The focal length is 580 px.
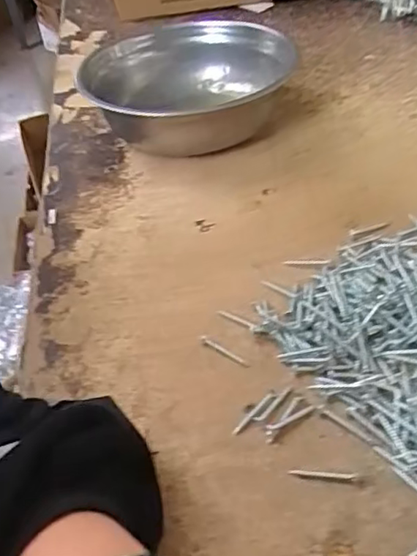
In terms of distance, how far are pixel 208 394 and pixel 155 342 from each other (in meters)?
0.054

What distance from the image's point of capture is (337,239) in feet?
1.388

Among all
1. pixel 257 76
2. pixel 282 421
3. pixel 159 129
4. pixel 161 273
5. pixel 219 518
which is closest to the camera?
pixel 219 518

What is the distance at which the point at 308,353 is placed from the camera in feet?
1.137

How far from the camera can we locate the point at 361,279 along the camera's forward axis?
37.9 centimetres

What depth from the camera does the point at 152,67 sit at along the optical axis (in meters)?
0.610

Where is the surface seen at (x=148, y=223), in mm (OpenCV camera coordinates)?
(-48, -44, 460)

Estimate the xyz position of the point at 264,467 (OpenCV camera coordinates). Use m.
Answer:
(0.029, 0.099, 0.305)

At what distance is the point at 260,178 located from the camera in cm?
48.5

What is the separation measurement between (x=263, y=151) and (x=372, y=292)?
0.661 ft

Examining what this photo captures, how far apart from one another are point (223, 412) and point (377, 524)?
0.096 metres

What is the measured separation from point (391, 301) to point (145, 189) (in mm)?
230

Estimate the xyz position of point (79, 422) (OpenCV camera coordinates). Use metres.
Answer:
(-0.057, 0.064, 0.256)

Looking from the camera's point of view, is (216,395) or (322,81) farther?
(322,81)

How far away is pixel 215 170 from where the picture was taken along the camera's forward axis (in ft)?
1.651

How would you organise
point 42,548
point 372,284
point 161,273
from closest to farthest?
point 42,548
point 372,284
point 161,273

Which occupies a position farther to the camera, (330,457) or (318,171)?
(318,171)

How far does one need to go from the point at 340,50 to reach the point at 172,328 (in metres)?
0.447

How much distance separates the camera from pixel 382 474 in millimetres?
298

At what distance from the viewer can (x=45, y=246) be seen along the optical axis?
0.448 meters

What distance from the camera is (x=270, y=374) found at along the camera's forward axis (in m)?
0.346

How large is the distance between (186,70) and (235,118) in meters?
0.164

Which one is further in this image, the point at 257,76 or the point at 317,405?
the point at 257,76
